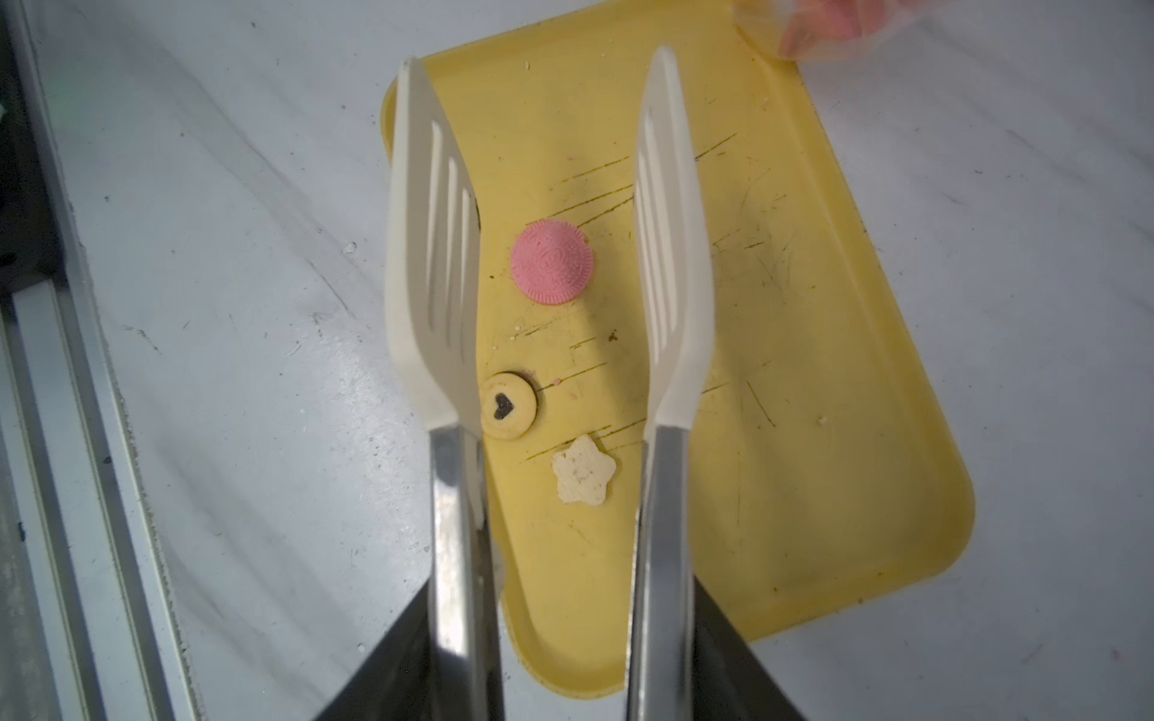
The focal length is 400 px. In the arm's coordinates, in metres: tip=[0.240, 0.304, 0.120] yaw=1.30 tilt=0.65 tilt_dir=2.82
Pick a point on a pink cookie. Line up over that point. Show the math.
Pink cookie: pixel (550, 264)
Spot straight below the gripper: (555, 515)
Offset right in the picture ≈ -0.003 m
Offset up in the picture ≈ 0.116 m
Picture right, in the arm's axes = (cos(yaw), sin(yaw)) = (cos(1.30), sin(1.30)) = (0.267, 0.964)
Picture up, in the arm's axes = (-sin(yaw), cos(yaw)) = (-0.964, 0.267)
Move = offset right × picture right + offset up × picture up = -0.003 × (0.267, 0.964) + 0.116 × (-0.964, 0.267) = (-0.113, 0.028) m
Goal = tip + move = (0.240, 0.304) + (-0.113, 0.028) = (0.127, 0.332) m
Length of the move = √((-0.113)² + 0.028²) = 0.116 m
Lined up already (within 0.02 m)? 0.116 ≥ 0.02, so no
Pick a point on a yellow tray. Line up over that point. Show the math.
Yellow tray: pixel (831, 494)
Spot straight below the gripper: (555, 515)
Offset right in the picture ≈ 0.134 m
Offset up in the picture ≈ 0.009 m
Picture right, in the arm's axes = (cos(yaw), sin(yaw)) = (cos(1.30), sin(1.30)) = (0.267, 0.964)
Picture up, in the arm's axes = (-sin(yaw), cos(yaw)) = (-0.964, 0.267)
Move = offset right × picture right + offset up × picture up = 0.134 × (0.267, 0.964) + 0.009 × (-0.964, 0.267) = (0.027, 0.132) m
Goal = tip + move = (0.240, 0.304) + (0.027, 0.132) = (0.267, 0.436) m
Length of the move = √(0.027² + 0.132²) = 0.135 m
Lined up already (within 0.02 m)? 0.135 ≥ 0.02, so no
